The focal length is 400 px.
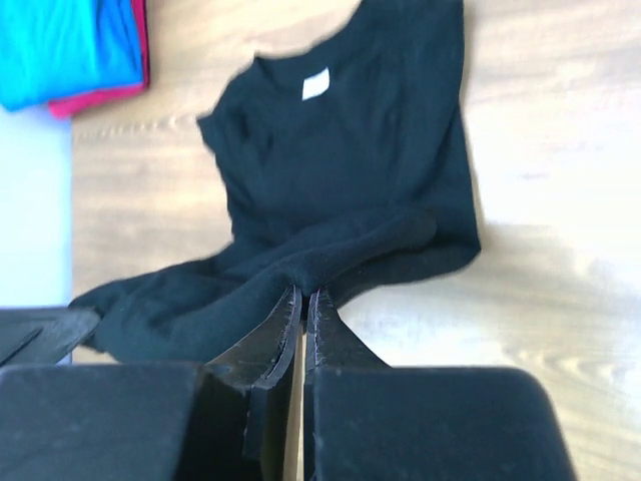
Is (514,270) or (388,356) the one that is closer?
(514,270)

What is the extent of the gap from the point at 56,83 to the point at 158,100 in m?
0.122

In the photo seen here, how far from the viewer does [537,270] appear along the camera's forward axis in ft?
0.947

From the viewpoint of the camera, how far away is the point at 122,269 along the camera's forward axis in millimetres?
560

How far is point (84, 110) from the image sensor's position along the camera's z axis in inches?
23.58

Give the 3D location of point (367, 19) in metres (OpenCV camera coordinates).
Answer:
(0.039, -0.195, 0.342)

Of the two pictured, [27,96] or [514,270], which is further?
[27,96]

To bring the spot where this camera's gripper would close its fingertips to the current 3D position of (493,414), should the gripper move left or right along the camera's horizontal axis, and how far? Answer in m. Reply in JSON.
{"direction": "right", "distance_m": 0.019}

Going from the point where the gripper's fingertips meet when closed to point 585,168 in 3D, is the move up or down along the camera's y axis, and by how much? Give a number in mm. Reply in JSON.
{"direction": "up", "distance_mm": 71}

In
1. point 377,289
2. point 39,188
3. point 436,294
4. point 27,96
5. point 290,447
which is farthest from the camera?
point 39,188

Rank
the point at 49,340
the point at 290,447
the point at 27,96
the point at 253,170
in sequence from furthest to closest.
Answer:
the point at 27,96 → the point at 253,170 → the point at 49,340 → the point at 290,447

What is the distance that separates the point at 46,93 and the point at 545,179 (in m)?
0.573

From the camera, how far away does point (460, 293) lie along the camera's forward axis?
1.043 feet

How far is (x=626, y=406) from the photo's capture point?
0.264 metres

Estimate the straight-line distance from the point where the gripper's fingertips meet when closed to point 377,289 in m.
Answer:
0.215

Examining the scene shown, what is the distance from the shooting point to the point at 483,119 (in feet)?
0.996

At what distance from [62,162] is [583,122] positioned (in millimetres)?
735

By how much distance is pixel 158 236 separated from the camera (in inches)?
20.28

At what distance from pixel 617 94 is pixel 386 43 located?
0.573 feet

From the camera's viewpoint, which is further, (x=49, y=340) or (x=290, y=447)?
(x=49, y=340)

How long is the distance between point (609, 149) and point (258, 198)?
291mm

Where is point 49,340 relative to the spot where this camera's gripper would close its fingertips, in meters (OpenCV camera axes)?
(-0.175, 0.045, 0.109)

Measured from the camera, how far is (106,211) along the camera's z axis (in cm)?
57.6

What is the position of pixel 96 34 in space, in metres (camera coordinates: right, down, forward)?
(-0.261, -0.241, 0.452)

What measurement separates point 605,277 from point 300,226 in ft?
0.795

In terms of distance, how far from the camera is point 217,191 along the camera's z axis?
17.90 inches

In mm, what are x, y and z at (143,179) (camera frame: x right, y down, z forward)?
(-239, -85, 527)
